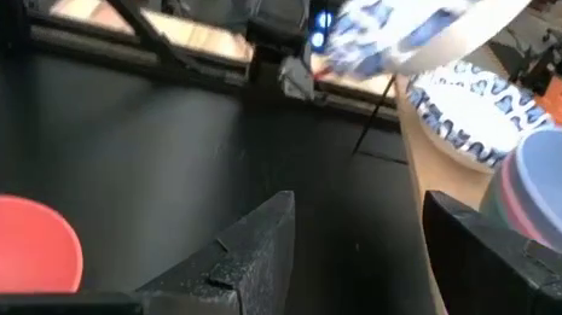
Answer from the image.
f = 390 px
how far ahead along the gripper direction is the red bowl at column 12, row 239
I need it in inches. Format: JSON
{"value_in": 8.3}
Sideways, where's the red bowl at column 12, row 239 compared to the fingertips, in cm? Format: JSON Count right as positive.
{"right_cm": -30.7}
